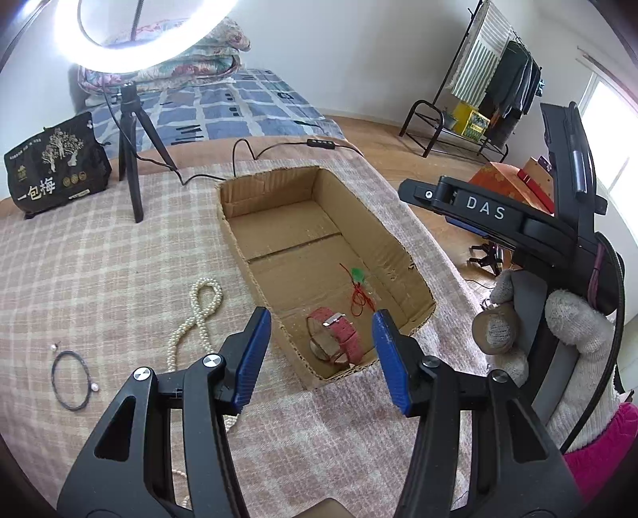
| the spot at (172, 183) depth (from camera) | 348 millimeters |
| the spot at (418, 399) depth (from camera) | 63 millimeters |
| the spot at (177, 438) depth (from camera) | 149 millimeters |
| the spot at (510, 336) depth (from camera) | 97 millimeters |
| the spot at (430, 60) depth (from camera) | 1421 millimeters |
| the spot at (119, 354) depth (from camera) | 177 millimeters |
